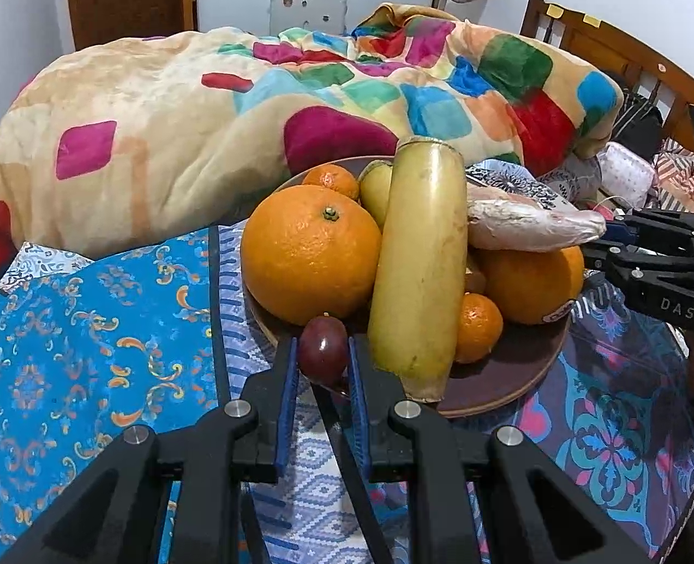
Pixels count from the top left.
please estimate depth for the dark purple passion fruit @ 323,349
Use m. 0.115 m.
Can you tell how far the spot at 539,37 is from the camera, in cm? 105.4 cm.
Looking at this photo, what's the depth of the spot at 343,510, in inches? 4.5 in.
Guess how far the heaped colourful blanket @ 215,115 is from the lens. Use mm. 360 mm.
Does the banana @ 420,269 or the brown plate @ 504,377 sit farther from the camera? The brown plate.
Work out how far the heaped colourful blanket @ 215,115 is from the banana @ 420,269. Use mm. 368 mm.
